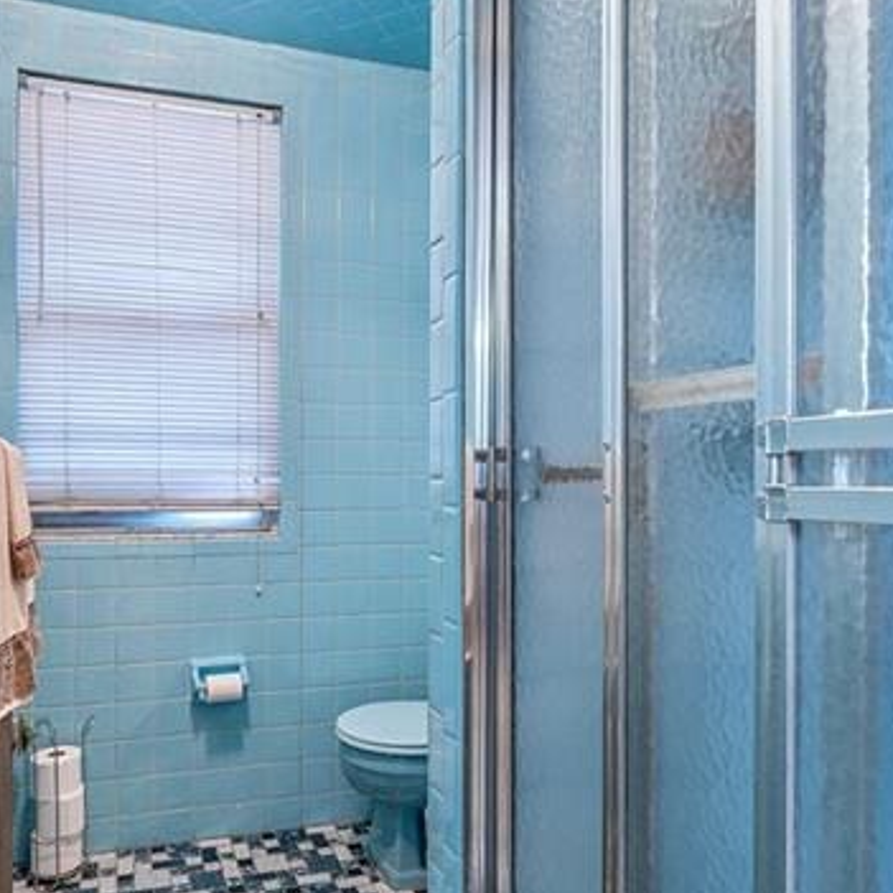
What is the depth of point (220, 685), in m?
2.438
